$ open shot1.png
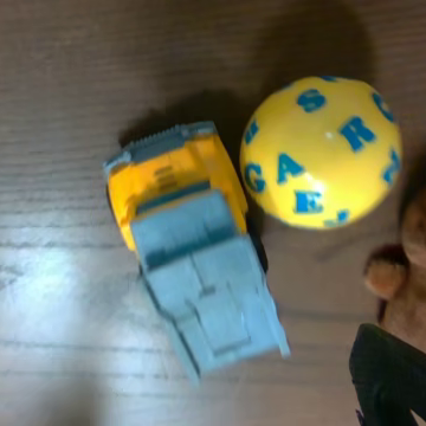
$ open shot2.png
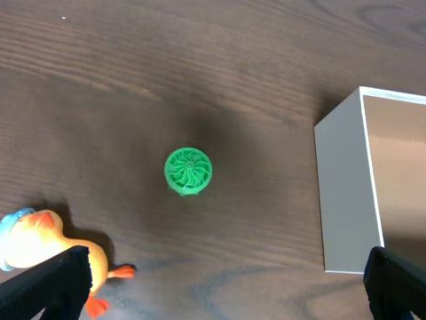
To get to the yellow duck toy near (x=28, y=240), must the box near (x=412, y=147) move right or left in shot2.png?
left

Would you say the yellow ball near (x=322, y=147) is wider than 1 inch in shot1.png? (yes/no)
yes

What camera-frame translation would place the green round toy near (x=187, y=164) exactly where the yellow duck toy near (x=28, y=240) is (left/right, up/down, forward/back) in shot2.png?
left: 5.1 inches, down: 2.5 inches and back: 2.6 inches

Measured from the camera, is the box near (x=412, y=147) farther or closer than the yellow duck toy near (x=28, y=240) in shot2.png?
farther

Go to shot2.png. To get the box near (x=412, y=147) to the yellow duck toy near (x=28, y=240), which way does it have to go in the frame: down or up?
down

